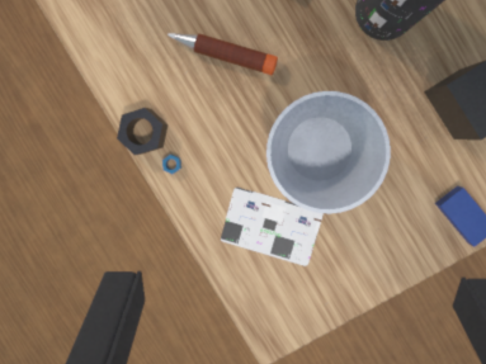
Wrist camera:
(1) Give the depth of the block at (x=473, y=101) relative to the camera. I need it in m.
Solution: 0.336 m
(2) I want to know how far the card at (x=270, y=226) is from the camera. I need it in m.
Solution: 0.417 m
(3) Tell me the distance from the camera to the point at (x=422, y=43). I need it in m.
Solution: 0.387 m
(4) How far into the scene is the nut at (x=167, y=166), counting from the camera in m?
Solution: 0.415 m
